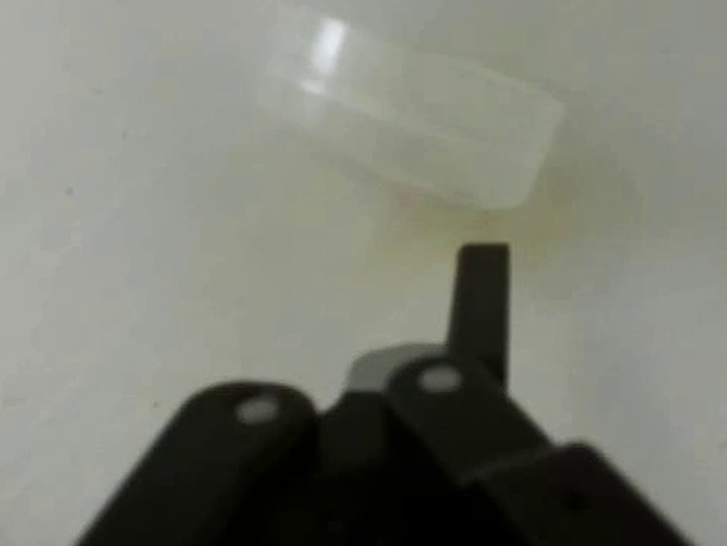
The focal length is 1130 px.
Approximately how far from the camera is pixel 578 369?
0.204 m

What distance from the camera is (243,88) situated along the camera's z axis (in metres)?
0.195

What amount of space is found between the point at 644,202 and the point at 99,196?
95 mm

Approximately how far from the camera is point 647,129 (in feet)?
0.642

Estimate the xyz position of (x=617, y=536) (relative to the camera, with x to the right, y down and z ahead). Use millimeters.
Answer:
(20, 21, 90)

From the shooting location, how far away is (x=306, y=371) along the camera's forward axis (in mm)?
204

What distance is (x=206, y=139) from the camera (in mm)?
197

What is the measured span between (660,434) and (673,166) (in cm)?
5.0

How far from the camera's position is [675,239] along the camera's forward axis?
200 mm

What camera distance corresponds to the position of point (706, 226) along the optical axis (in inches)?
7.84

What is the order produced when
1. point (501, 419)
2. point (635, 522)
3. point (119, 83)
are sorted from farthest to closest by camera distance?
point (119, 83)
point (501, 419)
point (635, 522)

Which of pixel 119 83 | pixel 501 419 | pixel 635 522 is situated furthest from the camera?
pixel 119 83

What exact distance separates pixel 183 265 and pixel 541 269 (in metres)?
0.063

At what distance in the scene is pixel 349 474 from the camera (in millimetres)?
117

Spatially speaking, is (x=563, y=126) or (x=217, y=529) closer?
(x=217, y=529)

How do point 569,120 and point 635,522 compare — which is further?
point 569,120

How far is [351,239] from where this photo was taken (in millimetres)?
200

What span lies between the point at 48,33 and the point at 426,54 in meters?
0.063

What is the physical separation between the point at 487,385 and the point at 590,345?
0.283ft

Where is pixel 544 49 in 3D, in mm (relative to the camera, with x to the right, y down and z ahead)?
(32, -39, 193)

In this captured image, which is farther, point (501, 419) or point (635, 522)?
point (501, 419)

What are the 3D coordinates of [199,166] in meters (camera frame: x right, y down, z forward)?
(-0.028, -0.018, 0.198)
